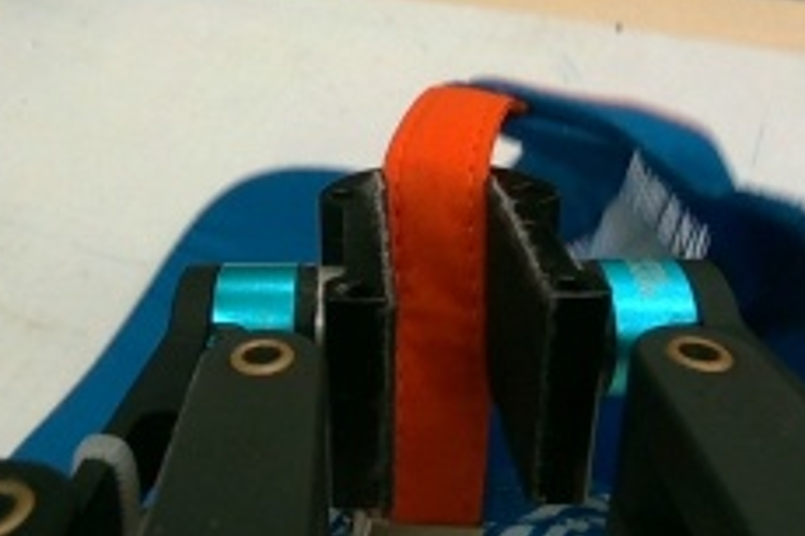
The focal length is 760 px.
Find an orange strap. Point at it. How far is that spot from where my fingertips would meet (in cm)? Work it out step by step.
Where the fingertips would meet: pixel (413, 249), depth ≈ 11.2 cm
Orange strap: pixel (439, 159), depth ≈ 10.0 cm
Forward = object depth - fingertip depth = 10.0 - 11.2 = -1.2 cm
Right of the fingertips ≈ 0.2 cm
Down from the fingertips ≈ -1.3 cm
Distance = sqrt(forward^2 + right^2 + down^2) = sqrt((-1.2)^2 + 0.2^2 + (-1.3)^2) = 1.8 cm
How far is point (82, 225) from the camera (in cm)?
33.5
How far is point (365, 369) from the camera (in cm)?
7.8
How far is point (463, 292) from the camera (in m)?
0.101
